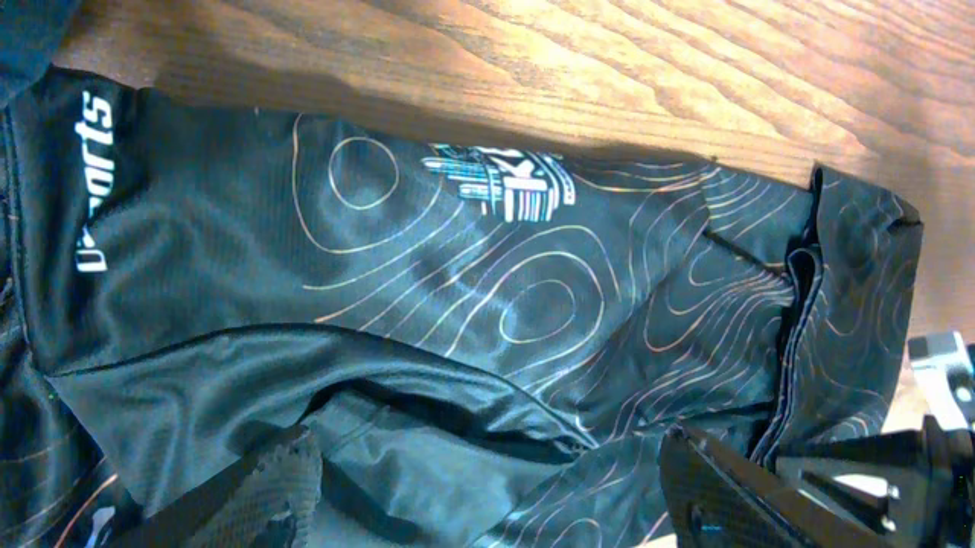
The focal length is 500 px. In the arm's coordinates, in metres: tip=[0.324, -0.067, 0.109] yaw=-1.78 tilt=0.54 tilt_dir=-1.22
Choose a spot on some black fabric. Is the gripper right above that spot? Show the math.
Black fabric: at (482, 306)
Where the gripper would land: (360, 314)
Error right in the image ≈ 0.049 m
Error up in the image ≈ -0.001 m
Image right, in the arm's axes = (cos(yaw), sin(yaw)) = (cos(-1.78), sin(-1.78)) = (-0.208, -0.978)
Image up, in the arm's axes = (-sin(yaw), cos(yaw)) = (0.978, -0.208)
Move = error right × image right + error up × image up = 0.049 × (-0.208, -0.978) + (-0.001) × (0.978, -0.208) = (-0.011, -0.048) m
Goal = tip + move = (0.324, -0.067) + (-0.011, -0.048) = (0.313, -0.115) m
Distance to move = √((-0.011)² + (-0.048)²) = 0.049 m
Lined up (within 0.02 m)? 0.049 ≥ 0.02, so no
